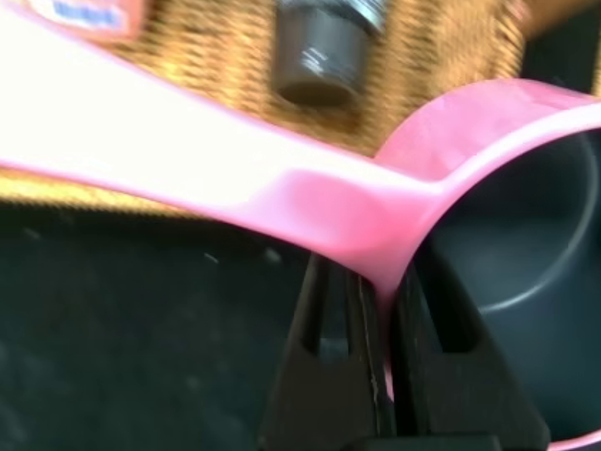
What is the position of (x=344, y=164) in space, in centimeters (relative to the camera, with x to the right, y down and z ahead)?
(0.8, -1.0, 7.8)

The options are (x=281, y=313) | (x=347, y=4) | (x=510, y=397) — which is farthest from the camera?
(x=281, y=313)

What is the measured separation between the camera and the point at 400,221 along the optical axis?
0.269 feet

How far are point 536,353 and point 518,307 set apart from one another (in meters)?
0.017

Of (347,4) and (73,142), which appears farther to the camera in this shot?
(347,4)

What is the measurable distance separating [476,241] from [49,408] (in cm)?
22.1

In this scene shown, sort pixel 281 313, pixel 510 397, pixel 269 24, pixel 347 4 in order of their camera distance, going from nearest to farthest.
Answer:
pixel 510 397 < pixel 347 4 < pixel 269 24 < pixel 281 313

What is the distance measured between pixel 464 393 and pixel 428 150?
47 millimetres

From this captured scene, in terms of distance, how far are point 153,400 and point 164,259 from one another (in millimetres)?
75

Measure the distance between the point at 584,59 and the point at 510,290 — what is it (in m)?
0.222

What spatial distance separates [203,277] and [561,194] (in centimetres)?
17.7

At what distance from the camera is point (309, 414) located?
0.069 meters

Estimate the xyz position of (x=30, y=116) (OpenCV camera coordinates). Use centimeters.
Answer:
(-3.9, -1.6, 6.9)

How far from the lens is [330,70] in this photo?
197mm

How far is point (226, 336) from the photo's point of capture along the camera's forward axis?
0.824 feet

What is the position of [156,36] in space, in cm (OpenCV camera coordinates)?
(-6.8, -9.0, 22.4)

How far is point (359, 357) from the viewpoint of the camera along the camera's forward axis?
0.078m

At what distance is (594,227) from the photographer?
12.9 centimetres

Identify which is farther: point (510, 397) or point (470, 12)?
point (470, 12)

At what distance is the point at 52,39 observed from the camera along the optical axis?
0.065m

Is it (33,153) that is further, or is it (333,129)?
(333,129)

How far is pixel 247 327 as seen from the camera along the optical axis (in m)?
0.253

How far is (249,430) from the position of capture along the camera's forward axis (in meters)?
0.258
